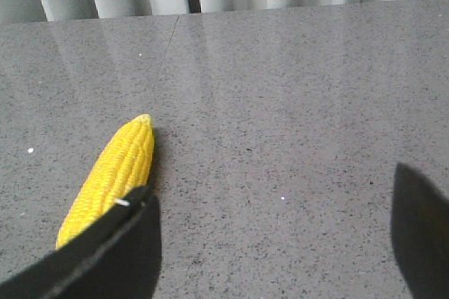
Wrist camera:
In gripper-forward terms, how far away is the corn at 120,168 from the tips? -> roughly 9.1 inches
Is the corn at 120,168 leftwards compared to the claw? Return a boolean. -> true
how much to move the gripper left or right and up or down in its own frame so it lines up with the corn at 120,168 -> left by 5.1 inches; down by 4.7 inches
